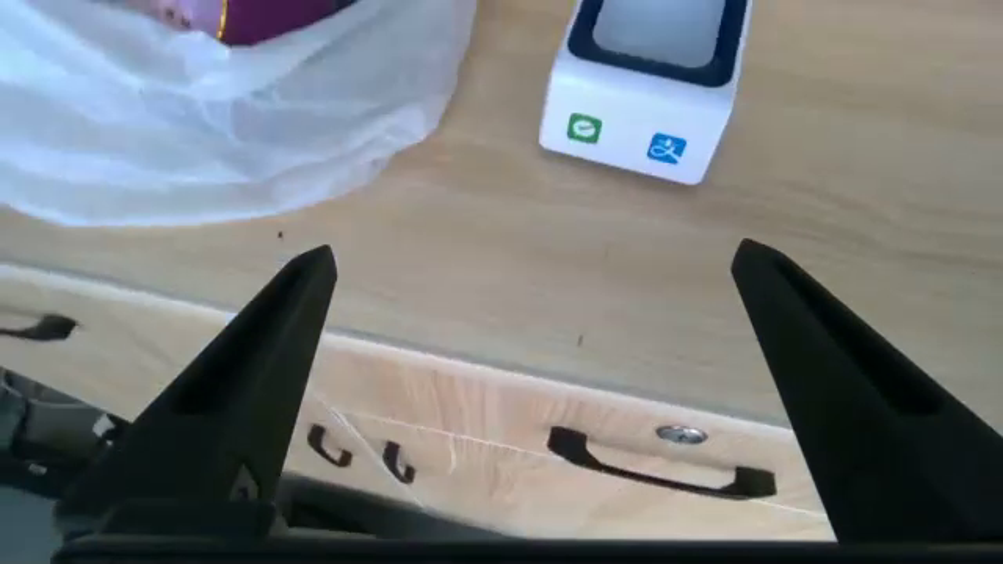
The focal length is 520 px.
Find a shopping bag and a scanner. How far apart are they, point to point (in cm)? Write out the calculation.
Shopping bag: at (235, 108), depth ~ 24.0 cm
Scanner: at (643, 86), depth ~ 26.5 cm
Gap in the image plane ~ 19.8 cm
Depth gap = 26.5 - 24.0 = 2.5 cm
Distance = sqrt(gap in the image plane**2 + depth gap**2) = sqrt(19.8**2 + 2.5**2) = 20.0 cm
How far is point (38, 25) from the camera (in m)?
0.205
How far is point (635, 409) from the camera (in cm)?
26.6
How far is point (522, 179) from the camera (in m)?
0.301
